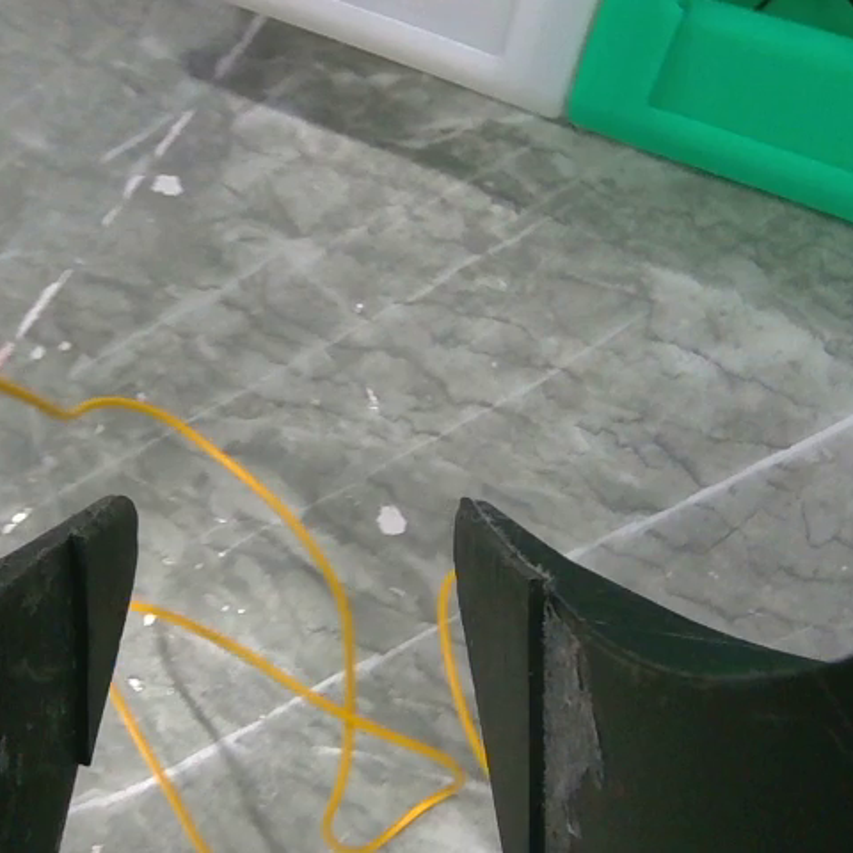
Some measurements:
<question>Lateral offset, tool tip to the green bin at (800, 125) (mm)?</question>
<answer>Right 94 mm.</answer>
<question>Approach-axis distance from fingertips to the green bin at (800, 125), please. Use mm.</question>
<answer>51 mm.</answer>
